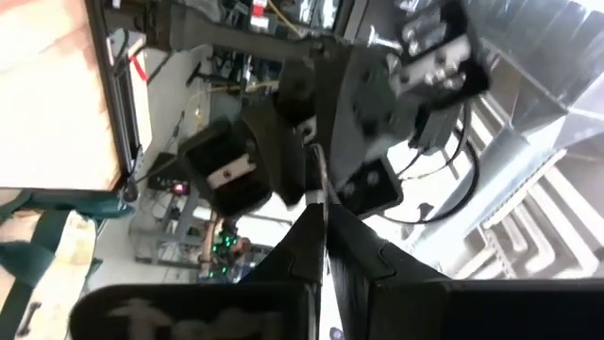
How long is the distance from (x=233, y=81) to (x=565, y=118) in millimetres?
4277

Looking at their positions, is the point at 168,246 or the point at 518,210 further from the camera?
the point at 168,246

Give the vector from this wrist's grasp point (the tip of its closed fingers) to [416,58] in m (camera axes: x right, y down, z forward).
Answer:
(0.061, -0.087, 0.079)

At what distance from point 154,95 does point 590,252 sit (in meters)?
3.768

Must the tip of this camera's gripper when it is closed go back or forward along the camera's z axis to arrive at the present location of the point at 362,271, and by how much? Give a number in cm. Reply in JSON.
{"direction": "back", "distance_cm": 4.3}

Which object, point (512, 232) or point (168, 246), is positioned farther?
point (168, 246)

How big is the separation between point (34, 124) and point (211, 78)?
15.612 ft

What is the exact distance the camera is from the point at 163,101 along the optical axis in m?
3.492

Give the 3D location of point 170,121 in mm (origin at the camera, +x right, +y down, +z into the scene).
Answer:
(-1637, -594, 3855)

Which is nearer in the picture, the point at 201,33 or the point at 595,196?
the point at 201,33

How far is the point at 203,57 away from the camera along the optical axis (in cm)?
476.4

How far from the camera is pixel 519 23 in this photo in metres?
2.279

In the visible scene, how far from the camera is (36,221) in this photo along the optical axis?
25.3 cm

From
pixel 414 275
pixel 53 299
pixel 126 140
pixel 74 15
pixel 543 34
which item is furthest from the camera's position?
pixel 543 34

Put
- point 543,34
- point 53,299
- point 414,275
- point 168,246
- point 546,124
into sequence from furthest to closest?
1. point 168,246
2. point 543,34
3. point 546,124
4. point 53,299
5. point 414,275

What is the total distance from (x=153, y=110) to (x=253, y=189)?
11.224 ft

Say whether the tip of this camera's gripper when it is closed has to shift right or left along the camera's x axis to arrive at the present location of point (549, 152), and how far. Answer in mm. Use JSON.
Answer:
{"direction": "right", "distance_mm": 1553}

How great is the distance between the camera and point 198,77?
15.313 feet

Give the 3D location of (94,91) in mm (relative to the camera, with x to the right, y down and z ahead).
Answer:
(-356, -134, 526)

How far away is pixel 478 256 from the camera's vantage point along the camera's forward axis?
8.752ft

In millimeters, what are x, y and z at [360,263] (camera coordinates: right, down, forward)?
(13, 21, 68)

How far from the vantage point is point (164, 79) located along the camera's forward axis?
3393 mm

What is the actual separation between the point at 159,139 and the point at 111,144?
327.2cm

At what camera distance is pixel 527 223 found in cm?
228.7

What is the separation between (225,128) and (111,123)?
0.521 m

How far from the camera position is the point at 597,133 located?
1.784 m

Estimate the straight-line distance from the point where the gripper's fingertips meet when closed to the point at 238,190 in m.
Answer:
0.121
